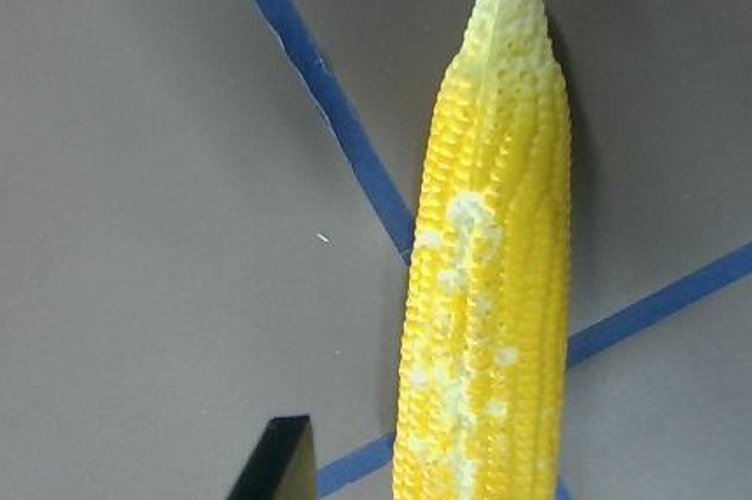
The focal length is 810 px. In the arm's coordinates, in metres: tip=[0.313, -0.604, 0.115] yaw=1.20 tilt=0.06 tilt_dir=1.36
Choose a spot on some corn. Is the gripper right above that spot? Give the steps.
Corn: pixel (481, 371)
Spot straight below the gripper: (525, 321)
Gap right in the image ≈ -0.013 m
Gap up in the image ≈ -0.013 m
Image right, in the arm's axes = (cos(yaw), sin(yaw)) = (cos(1.20), sin(1.20)) = (0.362, 0.932)
Image up, in the arm's axes = (-sin(yaw), cos(yaw)) = (-0.932, 0.362)
Move = gap right × image right + gap up × image up = -0.013 × (0.362, 0.932) + (-0.013) × (-0.932, 0.362) = (0.007, -0.017) m
Target = tip + move = (0.313, -0.604) + (0.007, -0.017) = (0.320, -0.621) m
Length of the move = √(0.007² + (-0.017)²) = 0.018 m
Lined up (within 0.02 m)? 0.018 < 0.02, so yes
